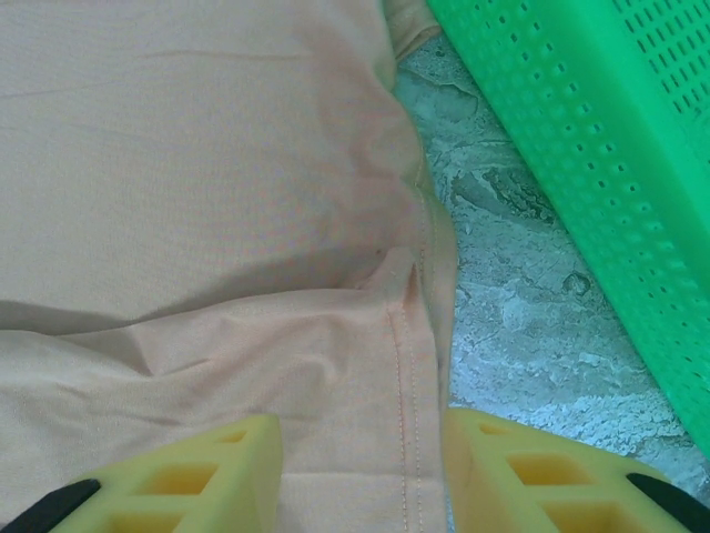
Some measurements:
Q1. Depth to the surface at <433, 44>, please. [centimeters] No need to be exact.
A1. ~20 cm

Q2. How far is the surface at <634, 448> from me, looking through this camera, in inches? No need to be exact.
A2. ~8 in

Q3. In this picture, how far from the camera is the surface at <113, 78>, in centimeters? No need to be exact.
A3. ~18 cm

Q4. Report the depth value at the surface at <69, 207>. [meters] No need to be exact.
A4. ~0.17 m

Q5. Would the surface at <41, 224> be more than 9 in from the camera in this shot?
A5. no

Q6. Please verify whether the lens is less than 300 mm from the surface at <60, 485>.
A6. yes

